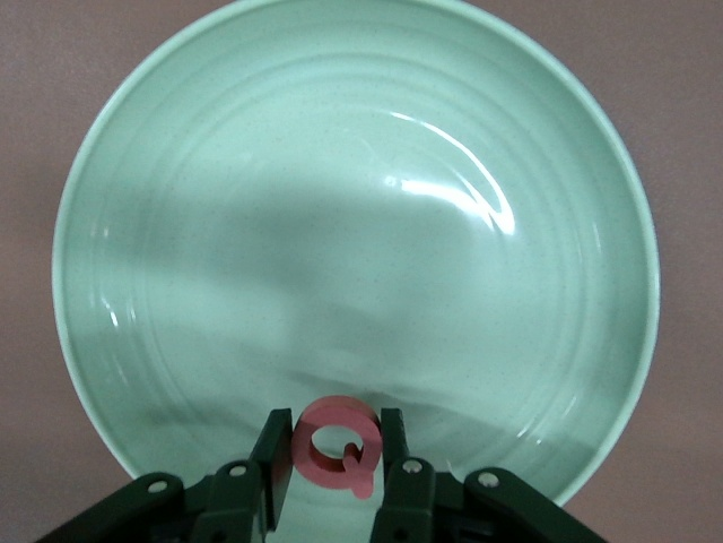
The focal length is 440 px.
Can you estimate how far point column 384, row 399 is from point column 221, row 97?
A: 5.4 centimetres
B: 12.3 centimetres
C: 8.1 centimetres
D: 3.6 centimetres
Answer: B
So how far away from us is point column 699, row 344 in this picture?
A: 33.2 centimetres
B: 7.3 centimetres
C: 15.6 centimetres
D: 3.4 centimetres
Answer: C
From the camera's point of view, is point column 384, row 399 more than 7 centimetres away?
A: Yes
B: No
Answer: A
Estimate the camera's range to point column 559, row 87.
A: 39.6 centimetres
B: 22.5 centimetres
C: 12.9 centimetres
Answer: C
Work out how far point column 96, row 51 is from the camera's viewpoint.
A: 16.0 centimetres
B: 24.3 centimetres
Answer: A
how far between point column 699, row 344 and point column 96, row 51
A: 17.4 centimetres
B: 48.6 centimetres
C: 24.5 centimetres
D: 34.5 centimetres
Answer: C
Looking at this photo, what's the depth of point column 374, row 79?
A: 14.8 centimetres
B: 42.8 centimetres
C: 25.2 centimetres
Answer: A
